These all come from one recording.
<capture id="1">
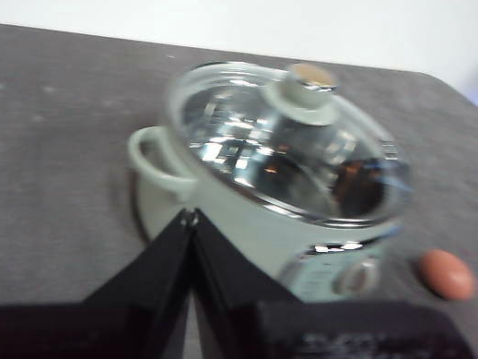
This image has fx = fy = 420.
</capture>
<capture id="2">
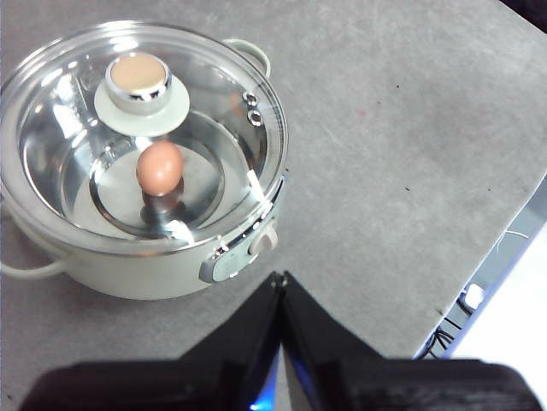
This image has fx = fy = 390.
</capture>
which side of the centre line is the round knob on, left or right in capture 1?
Right.

